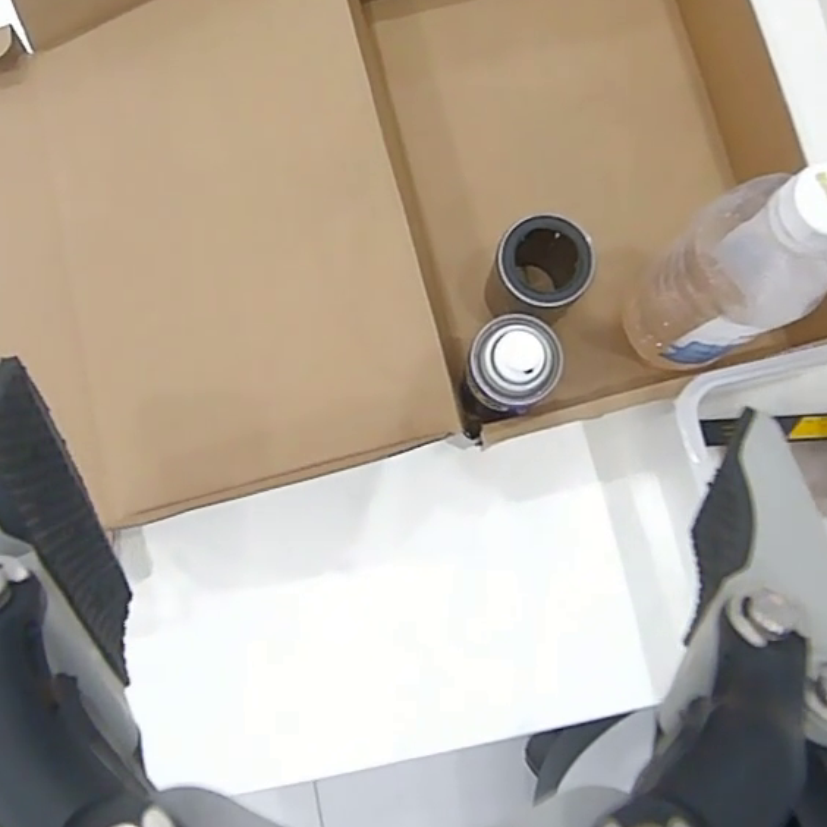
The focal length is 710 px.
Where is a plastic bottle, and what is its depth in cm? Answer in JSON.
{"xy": [745, 269], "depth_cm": 28.7}
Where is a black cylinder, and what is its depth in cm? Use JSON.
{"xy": [541, 263], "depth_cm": 39.7}
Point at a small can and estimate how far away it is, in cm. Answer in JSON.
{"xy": [511, 359], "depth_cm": 32.5}
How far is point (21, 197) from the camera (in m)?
0.43
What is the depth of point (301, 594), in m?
0.42
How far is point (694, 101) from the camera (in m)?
0.45
